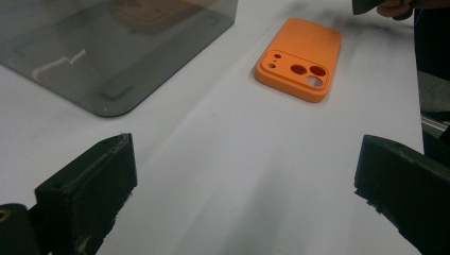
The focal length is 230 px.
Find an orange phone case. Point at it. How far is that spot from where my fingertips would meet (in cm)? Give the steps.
Where the fingertips would meet: pixel (244, 142), depth: about 11.4 cm
Orange phone case: pixel (295, 65), depth: about 23.6 cm
Forward = object depth - fingertip depth = 23.6 - 11.4 = 12.2 cm
Right of the fingertips: about 6.3 cm
Down from the fingertips: about -7.1 cm
Distance = sqrt(forward^2 + right^2 + down^2) = sqrt(12.2^2 + 6.3^2 + (-7.1)^2) = 15.5 cm
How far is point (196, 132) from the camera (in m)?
0.183
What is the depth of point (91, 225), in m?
0.061
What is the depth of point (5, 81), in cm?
19.4
